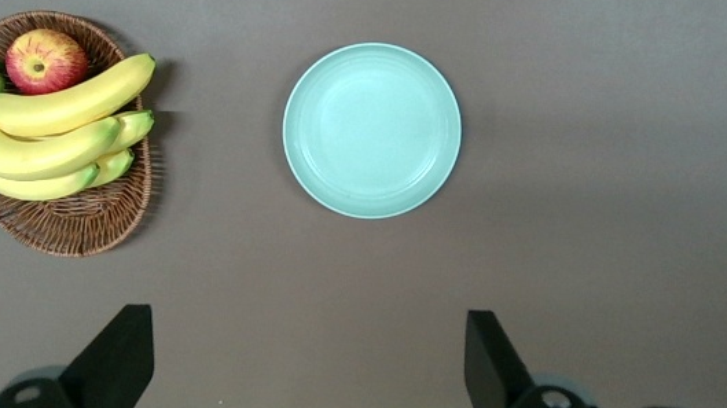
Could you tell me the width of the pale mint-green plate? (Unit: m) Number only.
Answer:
0.198
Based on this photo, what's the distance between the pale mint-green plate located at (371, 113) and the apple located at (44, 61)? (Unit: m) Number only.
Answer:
0.349
